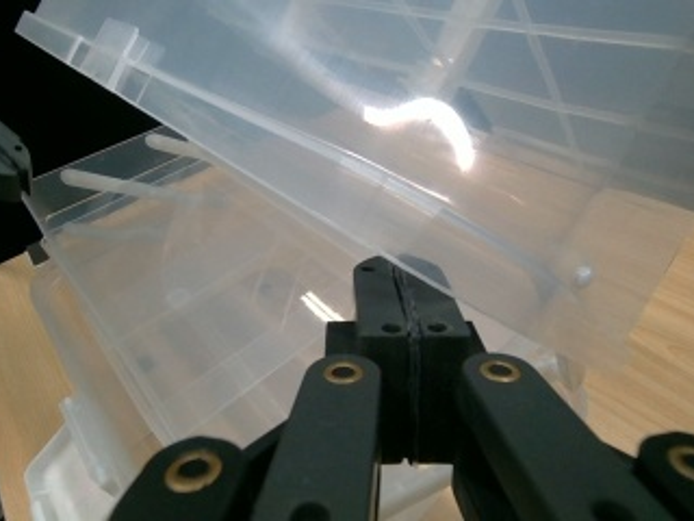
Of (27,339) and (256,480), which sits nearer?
(256,480)

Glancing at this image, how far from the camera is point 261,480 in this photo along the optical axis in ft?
0.197

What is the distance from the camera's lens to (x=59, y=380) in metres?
0.385

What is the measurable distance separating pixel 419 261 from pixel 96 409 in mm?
222

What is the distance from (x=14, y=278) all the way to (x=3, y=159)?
333 mm

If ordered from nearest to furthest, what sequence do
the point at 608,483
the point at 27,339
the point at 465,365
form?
the point at 608,483, the point at 465,365, the point at 27,339

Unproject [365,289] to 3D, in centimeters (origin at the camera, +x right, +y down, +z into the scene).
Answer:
(0.4, 0.6, 9.5)

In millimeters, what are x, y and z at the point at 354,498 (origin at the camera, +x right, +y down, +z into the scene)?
(1, 24, 48)

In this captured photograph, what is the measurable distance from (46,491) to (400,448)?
0.249m

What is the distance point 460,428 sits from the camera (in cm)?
7.4

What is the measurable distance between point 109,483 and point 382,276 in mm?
184

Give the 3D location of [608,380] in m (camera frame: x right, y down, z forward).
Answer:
(0.184, 0.085, 0.327)

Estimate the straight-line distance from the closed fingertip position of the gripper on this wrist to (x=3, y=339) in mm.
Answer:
456

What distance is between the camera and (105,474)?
212 millimetres

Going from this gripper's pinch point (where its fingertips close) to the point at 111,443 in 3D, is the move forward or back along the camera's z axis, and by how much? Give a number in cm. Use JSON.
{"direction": "forward", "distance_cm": 11.2}

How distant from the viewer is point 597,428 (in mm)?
301

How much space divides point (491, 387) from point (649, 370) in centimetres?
33.4

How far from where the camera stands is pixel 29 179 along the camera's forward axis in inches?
9.09

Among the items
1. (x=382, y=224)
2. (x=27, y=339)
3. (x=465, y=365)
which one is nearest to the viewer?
(x=465, y=365)

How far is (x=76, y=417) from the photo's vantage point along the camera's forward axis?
0.775ft

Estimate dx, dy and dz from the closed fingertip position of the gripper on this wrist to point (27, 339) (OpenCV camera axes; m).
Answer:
(-0.298, 0.065, 0.313)

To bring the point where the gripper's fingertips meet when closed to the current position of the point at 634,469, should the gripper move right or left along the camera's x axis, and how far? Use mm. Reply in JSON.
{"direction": "right", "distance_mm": 23}

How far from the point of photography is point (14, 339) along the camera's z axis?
1.402 feet

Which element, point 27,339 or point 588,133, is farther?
point 27,339

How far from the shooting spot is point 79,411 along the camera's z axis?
9.40 inches

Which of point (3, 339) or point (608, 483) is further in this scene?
point (3, 339)

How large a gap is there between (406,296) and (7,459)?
0.373m
